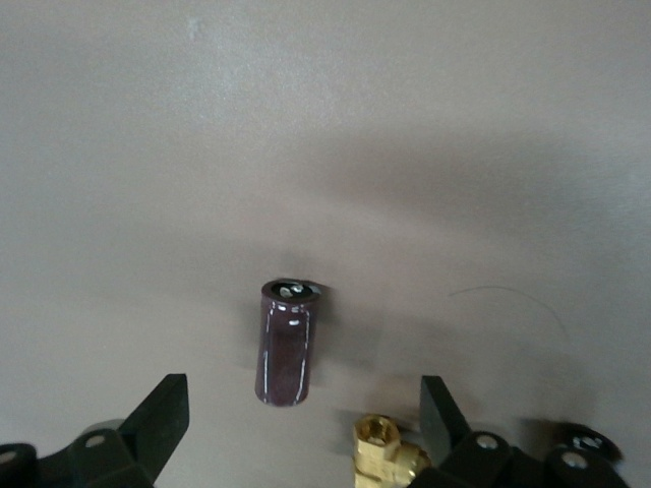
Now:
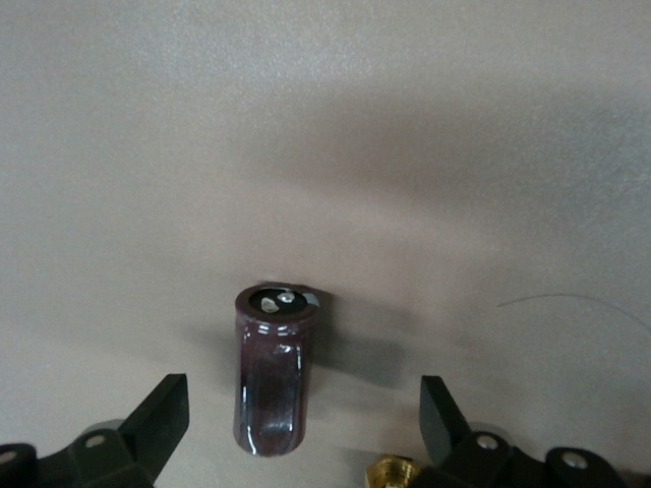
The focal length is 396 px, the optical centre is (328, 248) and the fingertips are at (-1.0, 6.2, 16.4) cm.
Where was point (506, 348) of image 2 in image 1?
[455, 327]
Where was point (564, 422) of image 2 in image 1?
[498, 383]
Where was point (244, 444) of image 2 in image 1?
[264, 396]
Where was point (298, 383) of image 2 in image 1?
[305, 351]
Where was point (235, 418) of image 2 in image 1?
[257, 375]
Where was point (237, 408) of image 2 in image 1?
[259, 368]
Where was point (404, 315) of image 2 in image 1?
[382, 302]
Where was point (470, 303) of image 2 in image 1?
[429, 293]
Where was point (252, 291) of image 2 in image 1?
[273, 283]
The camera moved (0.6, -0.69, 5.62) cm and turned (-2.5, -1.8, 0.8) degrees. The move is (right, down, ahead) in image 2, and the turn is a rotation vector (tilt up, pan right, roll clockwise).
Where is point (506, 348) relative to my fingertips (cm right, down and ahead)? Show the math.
In image 1: (455, 327)
Lens distortion: small
With the camera's turn undone = (455, 327) rotated by (2.5, 1.8, -0.8) degrees = (469, 308)
Parallax in y = 308 - 348 = -40 px
Pixels from centre = 308 - 248 = 60 px
Depth = (focal length × move down - pixels from centre × move ahead) / parallax = (396 × (-0.69) - 60 × 5.62) / (-40) = (-273.24 - 337.2) / (-40) = -610.44 / (-40) = 15.3 cm
Right of the camera = (x - centre x) × depth / focal length = (506 - 328) × 15.3 / 396 = 6.9 cm
Down from the camera = (y - centre y) × depth / focal length = (348 - 248) × 15.3 / 396 = 3.9 cm
From the fingertips = (right, down, depth) - fingertips = (6.9, 3.9, 15.3) - (-1.0, 6.2, 16.4) = (7.9, -2.3, -1.1) cm
Would the fingertips close on that exact spot? no
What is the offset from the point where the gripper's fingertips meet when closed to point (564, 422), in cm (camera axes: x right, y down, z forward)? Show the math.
In image 1: (498, 383)
Lens distortion: small
With the camera's turn undone = (498, 383) rotated by (2.5, 1.8, -0.8) degrees = (512, 363)
Parallax in y = 363 - 422 = -59 px
Pixels from centre = 363 - 248 = 115 px
Depth = (focal length × move down - pixels from centre × move ahead) / parallax = (396 × (-0.69) - 115 × 5.62) / (-59) = (-273.24 - 646.3) / (-59) = -919.54 / (-59) = 15.6 cm
Right of the camera ≈ 9.4 cm
Down from the camera ≈ 7.0 cm
From the fingertips = (right, down, depth) - fingertips = (9.4, 7.0, 15.6) - (-1.0, 6.2, 16.4) = (10.4, 0.8, -0.8) cm
Would the fingertips close on that exact spot? no
